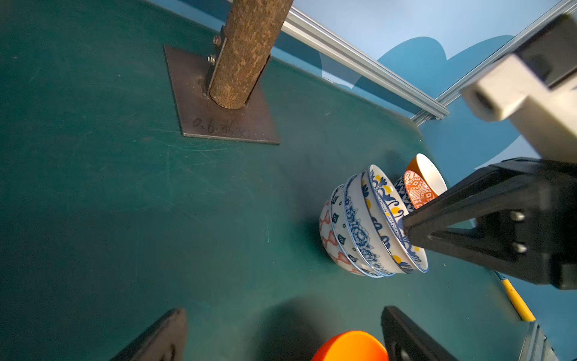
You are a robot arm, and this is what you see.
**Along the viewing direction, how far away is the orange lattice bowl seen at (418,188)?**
42.2cm.

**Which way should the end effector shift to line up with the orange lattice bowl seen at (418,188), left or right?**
Right.

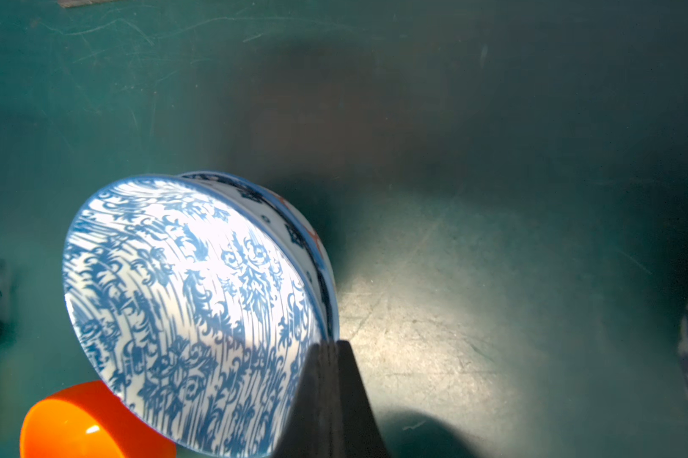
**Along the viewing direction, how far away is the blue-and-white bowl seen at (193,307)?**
15.1cm.

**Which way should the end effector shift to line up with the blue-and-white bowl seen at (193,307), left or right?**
Left.

